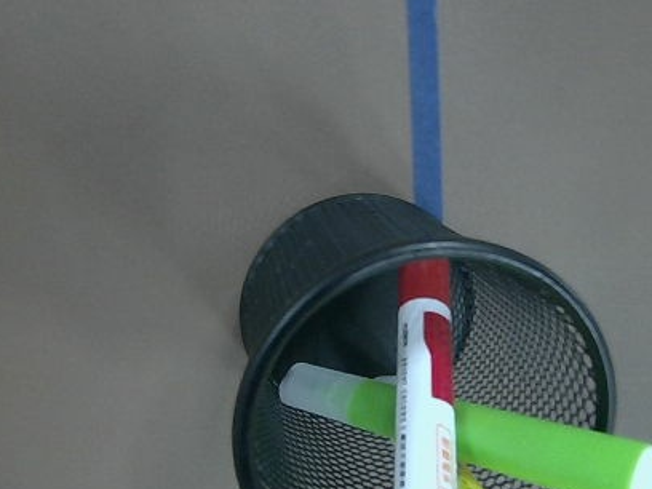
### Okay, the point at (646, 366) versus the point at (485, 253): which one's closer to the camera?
The point at (485, 253).

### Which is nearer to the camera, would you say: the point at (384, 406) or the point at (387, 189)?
The point at (384, 406).

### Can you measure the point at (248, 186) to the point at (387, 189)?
Around 4.7 cm.

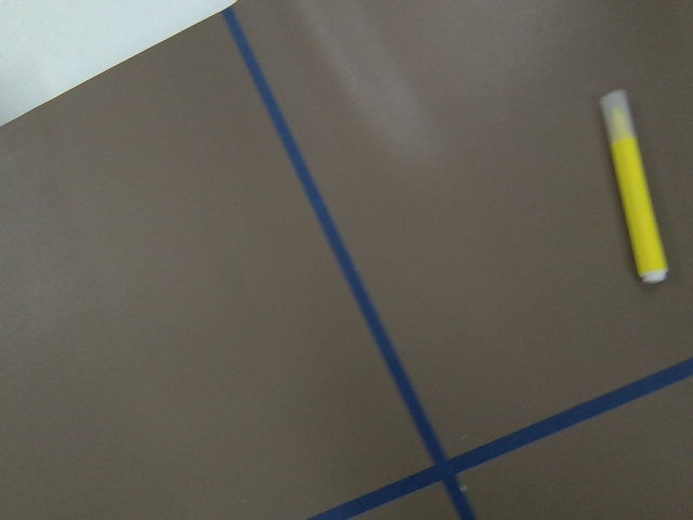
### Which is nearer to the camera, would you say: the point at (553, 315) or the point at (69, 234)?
The point at (553, 315).

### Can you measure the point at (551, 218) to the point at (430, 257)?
Around 8.8 cm.

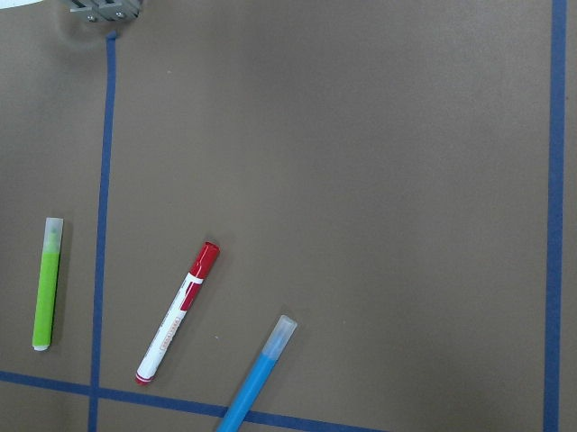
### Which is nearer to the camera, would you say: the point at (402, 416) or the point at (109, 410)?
The point at (402, 416).

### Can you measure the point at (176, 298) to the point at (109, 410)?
Around 13.7 cm.

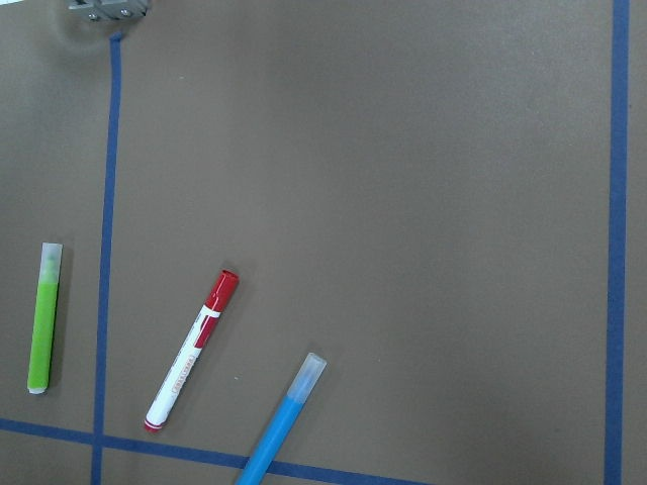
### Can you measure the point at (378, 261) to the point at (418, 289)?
Around 3.5 cm.

